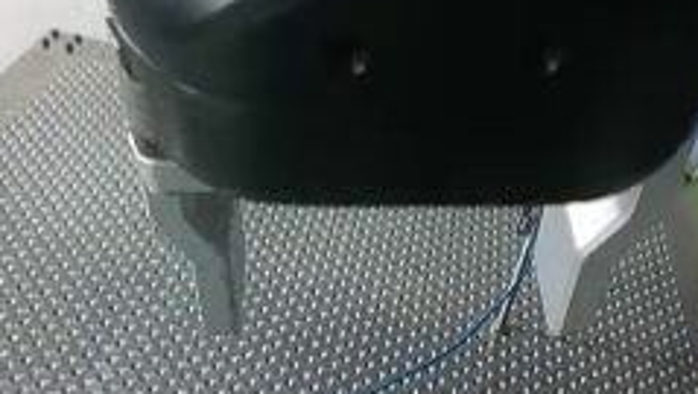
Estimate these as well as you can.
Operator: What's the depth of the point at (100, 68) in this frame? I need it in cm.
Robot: 109.1
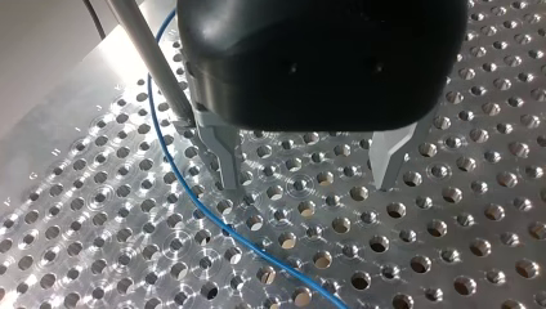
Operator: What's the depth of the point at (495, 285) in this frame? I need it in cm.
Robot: 17.1
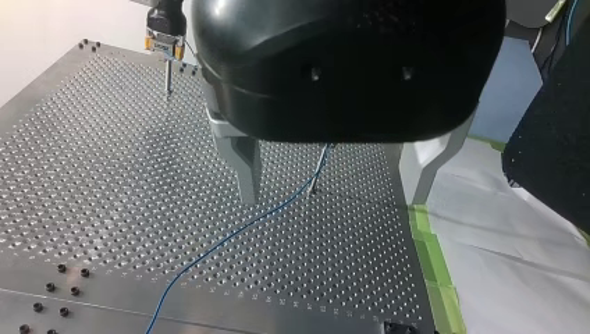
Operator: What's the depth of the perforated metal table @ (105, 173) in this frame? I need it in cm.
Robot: 71.4
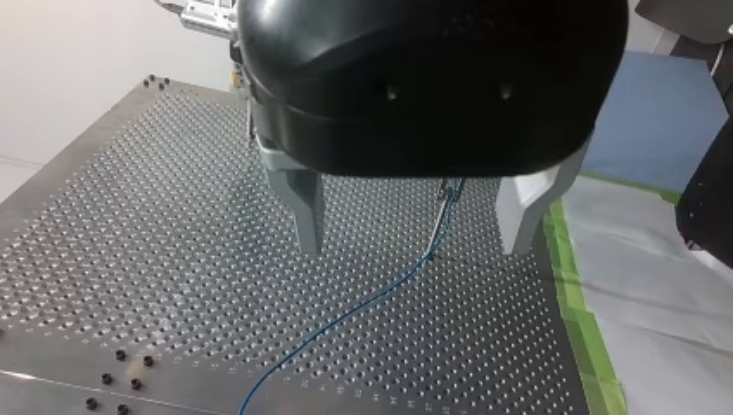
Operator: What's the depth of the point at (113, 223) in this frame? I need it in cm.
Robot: 72.0
